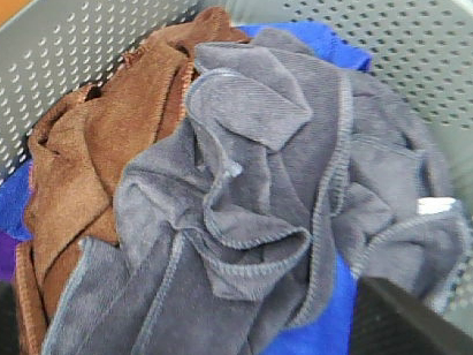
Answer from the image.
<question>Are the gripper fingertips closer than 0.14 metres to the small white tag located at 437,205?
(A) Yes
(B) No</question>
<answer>(B)</answer>
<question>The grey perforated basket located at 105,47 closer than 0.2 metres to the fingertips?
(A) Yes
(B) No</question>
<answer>(B)</answer>
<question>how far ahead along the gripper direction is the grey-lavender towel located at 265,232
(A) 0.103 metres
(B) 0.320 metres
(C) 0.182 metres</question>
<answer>(C)</answer>
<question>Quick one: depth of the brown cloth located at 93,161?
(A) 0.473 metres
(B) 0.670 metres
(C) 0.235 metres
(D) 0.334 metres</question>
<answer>(D)</answer>
